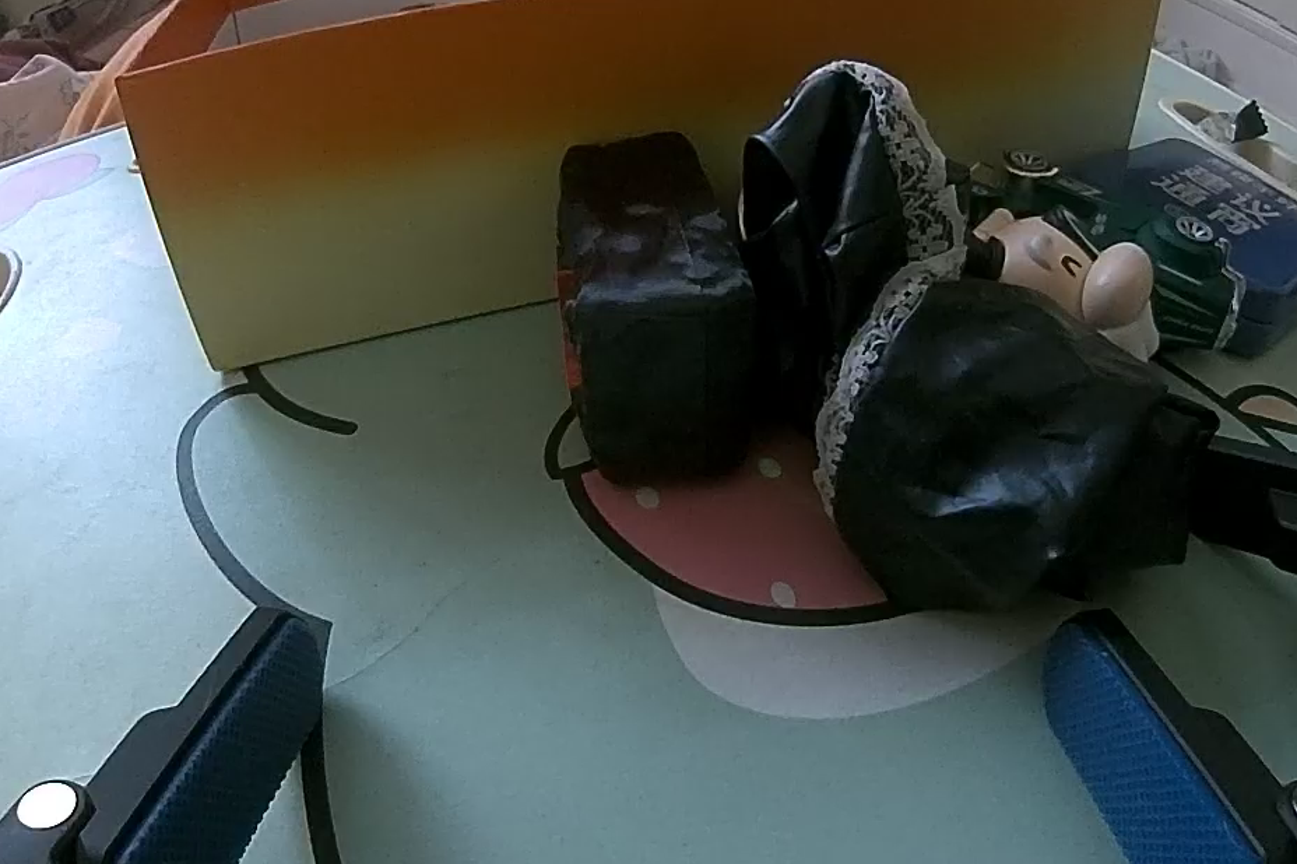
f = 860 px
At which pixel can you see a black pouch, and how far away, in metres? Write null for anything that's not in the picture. 656,334, 0.122 m
